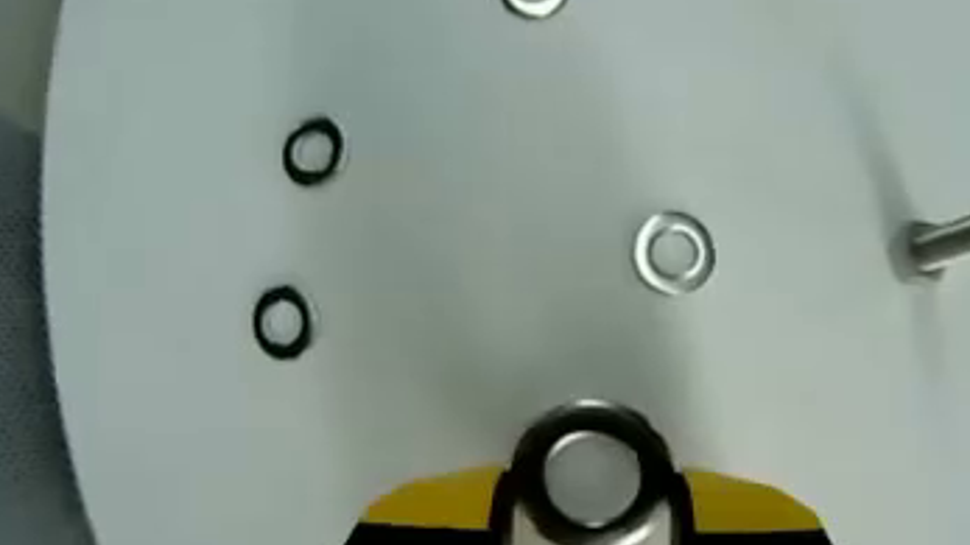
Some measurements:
Edge to edge, the washer @ [669, 224] spans 2 centimeters.
The photo places the washer @ [669, 224] at a depth of 14 centimeters.
